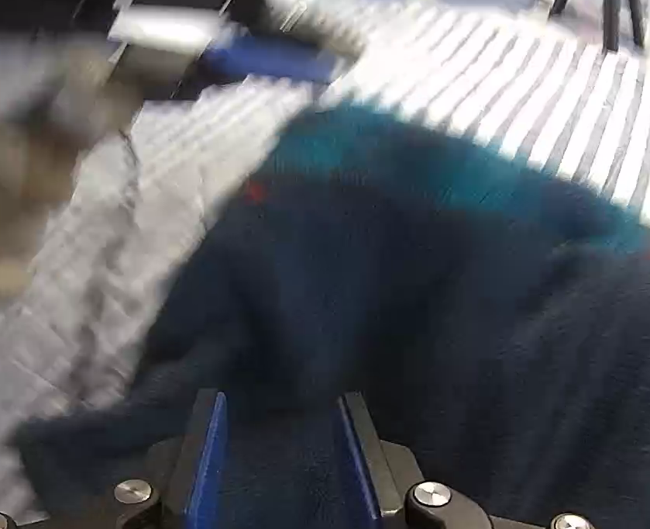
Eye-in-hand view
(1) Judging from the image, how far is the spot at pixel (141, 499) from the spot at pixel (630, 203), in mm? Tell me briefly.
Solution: Going straight from the spot at pixel (141, 499) to the spot at pixel (630, 203) covers 323 mm.
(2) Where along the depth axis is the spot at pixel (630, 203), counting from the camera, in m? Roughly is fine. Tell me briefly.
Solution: The spot at pixel (630, 203) lies at roughly 0.27 m from the camera.
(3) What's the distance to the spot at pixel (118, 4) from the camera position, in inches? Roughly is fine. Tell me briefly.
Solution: Relative to the camera, the spot at pixel (118, 4) sits at a depth of 6 in.
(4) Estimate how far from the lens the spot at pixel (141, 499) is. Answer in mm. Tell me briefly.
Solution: The z-distance from the camera to the spot at pixel (141, 499) is 70 mm.
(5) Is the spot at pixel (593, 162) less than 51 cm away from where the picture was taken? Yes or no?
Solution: yes
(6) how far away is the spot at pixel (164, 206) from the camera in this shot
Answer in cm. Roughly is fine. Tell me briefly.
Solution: Relative to the camera, the spot at pixel (164, 206) sits at a depth of 33 cm.
